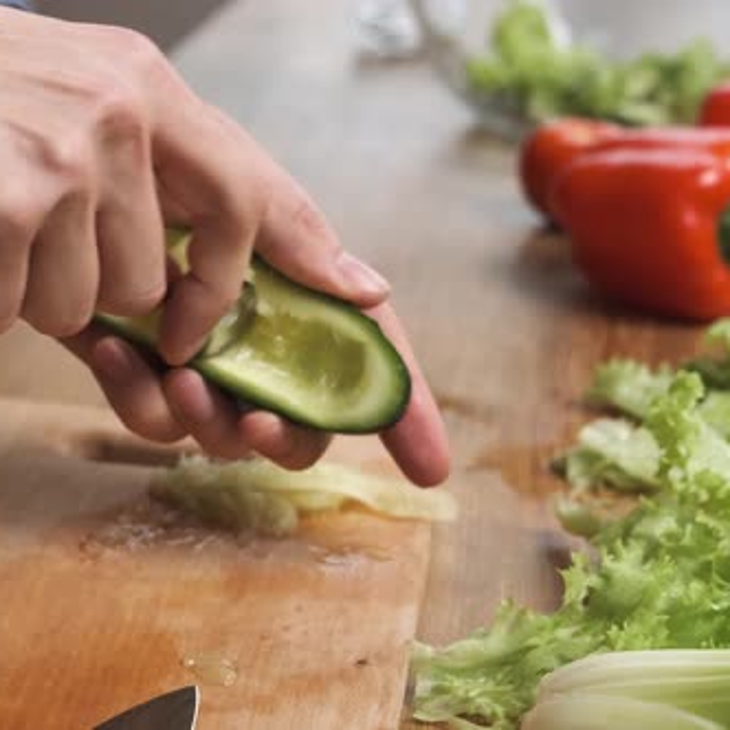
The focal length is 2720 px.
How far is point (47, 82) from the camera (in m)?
0.678
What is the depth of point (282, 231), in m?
0.757
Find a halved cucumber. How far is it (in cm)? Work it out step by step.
Position in the image: (295, 357)
Edge pixels: (97, 315), (410, 390)
Apparent size = √((410 − 97)² + (390 − 315)²) = 322 px
Actual size ≈ 9.3 cm
Depth = focal length × actual size ÷ apparent size = 2720 × 9.3 ÷ 322 = 78.6 cm
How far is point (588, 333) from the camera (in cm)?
98.7
